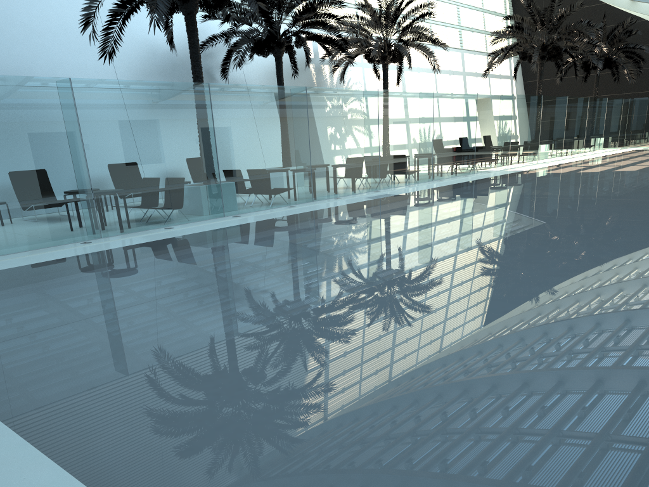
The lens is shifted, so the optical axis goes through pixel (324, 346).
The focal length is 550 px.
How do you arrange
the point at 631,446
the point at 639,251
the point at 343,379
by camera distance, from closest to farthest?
the point at 631,446 < the point at 343,379 < the point at 639,251

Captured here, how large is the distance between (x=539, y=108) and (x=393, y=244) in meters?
18.6

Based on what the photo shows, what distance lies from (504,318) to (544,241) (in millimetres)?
3592

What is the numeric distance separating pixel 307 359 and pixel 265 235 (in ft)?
19.5

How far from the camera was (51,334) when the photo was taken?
4984 mm

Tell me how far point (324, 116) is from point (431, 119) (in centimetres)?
499

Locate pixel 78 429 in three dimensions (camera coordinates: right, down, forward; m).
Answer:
(-1.44, 0.49, 3.23)

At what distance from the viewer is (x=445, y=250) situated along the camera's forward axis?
24.6ft

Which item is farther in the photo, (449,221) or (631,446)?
(449,221)

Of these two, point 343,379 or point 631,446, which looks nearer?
point 631,446

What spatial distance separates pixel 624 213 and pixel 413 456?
8.91 m

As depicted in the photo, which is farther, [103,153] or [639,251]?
[103,153]

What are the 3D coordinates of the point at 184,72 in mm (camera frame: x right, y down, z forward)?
(-4568, -8904, 17981)

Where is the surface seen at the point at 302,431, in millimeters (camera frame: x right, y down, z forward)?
(-121, 472, 3065)

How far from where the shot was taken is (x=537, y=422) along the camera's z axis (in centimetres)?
302

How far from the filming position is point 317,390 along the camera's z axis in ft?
11.6

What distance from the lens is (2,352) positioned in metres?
4.59

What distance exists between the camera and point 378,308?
5170 millimetres

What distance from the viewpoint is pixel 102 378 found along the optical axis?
394cm

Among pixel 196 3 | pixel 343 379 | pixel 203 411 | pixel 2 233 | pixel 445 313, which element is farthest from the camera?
pixel 196 3

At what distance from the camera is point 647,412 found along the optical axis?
3.05 metres

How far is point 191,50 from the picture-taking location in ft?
39.0

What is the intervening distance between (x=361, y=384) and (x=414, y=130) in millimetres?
14833
